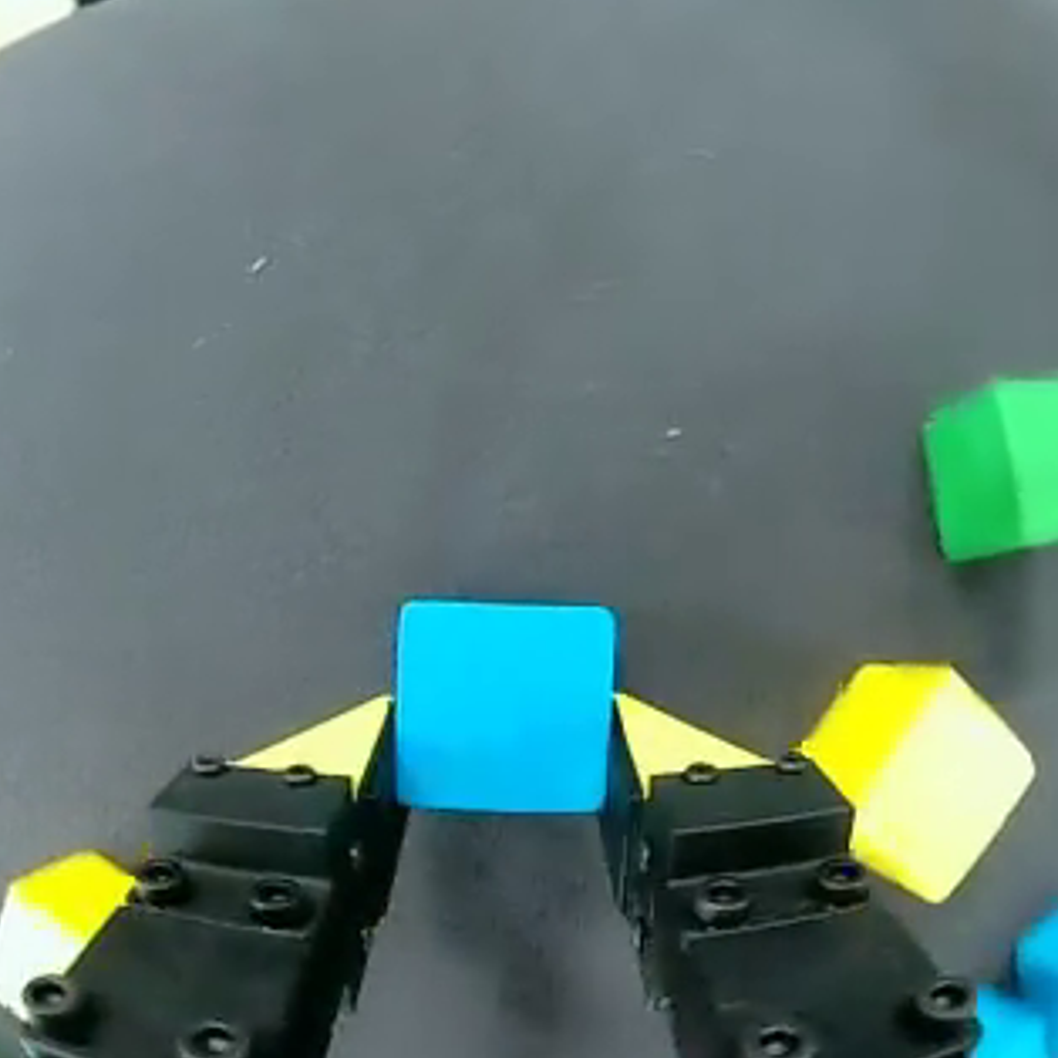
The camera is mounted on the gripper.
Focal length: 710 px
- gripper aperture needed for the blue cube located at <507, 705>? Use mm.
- Approximately 29 mm
